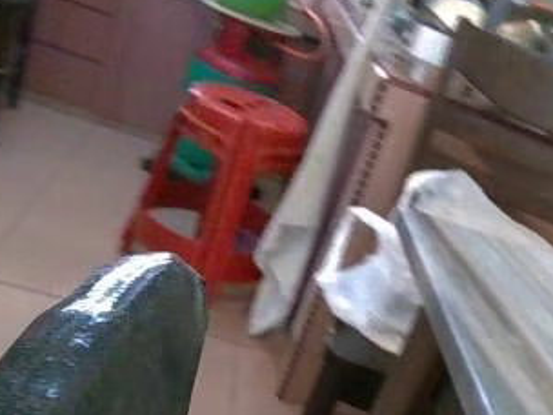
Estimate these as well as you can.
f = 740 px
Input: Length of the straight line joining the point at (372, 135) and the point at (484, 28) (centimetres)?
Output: About 26.0 cm.
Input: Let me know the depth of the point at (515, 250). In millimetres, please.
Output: About 580 mm.
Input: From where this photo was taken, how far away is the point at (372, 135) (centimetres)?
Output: About 130.3 cm.
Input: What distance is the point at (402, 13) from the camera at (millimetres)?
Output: About 1378 mm.
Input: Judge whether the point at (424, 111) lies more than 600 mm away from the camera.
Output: Yes.
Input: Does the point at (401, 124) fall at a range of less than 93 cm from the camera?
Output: No.
